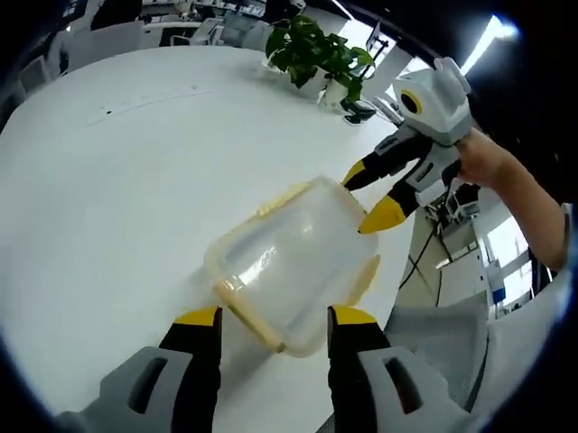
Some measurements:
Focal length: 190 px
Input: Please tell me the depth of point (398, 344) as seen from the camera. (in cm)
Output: 22.0
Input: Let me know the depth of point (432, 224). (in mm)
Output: 2487
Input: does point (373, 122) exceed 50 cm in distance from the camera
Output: yes
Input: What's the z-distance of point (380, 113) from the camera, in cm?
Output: 112.4
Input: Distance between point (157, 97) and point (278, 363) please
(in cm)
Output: 48.7
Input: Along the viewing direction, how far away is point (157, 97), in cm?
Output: 27.1
